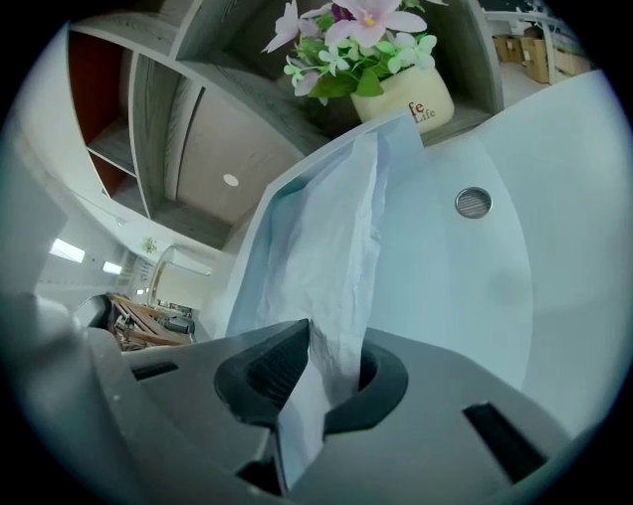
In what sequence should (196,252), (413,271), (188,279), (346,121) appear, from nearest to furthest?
(413,271) < (346,121) < (188,279) < (196,252)

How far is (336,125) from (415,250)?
259 mm

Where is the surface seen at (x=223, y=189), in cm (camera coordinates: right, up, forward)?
(-30.8, 20.7, 42.8)

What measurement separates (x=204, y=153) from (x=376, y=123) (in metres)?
0.419

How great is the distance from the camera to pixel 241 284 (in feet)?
0.517

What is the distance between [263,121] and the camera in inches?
5.39

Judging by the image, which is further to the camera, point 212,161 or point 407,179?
point 212,161

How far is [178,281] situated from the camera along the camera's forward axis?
888mm

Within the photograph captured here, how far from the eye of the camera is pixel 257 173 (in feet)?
1.192

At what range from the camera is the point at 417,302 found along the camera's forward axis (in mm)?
94

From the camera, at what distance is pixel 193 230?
0.527 m

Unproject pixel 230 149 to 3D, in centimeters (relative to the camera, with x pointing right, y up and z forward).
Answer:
(-21.0, 24.9, 29.3)

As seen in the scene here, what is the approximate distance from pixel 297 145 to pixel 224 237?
606mm

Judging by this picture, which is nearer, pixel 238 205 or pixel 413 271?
pixel 413 271

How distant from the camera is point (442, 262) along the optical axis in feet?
0.292

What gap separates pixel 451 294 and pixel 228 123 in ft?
1.428

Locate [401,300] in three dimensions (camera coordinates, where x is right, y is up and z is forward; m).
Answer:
(0.064, -0.037, 0.102)

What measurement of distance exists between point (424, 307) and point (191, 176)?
620 mm

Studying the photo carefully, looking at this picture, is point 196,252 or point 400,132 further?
point 196,252

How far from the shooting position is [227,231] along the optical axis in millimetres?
637

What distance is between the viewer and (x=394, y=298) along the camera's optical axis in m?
0.107

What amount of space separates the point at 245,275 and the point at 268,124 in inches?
7.13

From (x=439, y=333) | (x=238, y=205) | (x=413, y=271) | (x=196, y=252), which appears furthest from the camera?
(x=196, y=252)
